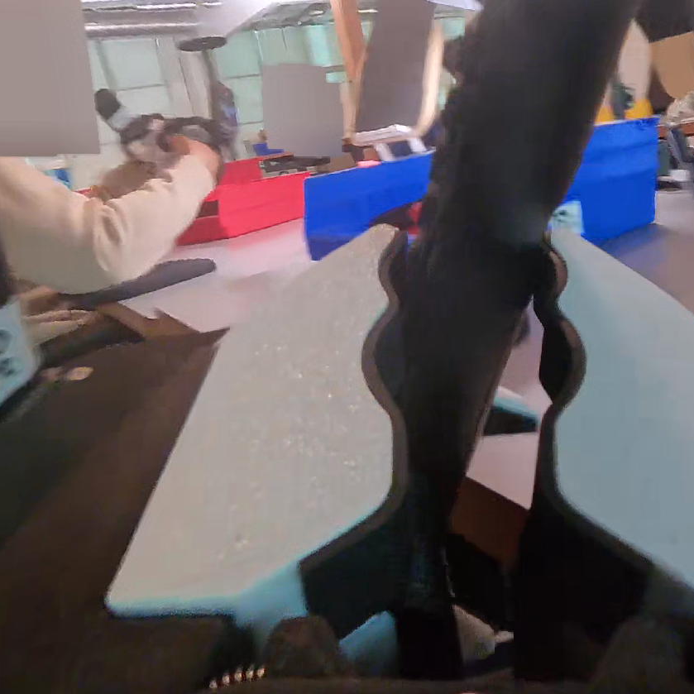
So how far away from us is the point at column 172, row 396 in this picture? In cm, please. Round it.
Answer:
9 cm
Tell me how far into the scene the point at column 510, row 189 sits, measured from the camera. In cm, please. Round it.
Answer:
9 cm
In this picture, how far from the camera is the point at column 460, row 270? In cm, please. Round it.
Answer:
11 cm
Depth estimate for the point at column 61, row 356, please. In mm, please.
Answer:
239 mm
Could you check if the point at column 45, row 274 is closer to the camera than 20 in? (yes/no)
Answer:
no
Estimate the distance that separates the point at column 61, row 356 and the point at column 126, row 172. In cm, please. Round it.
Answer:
81 cm
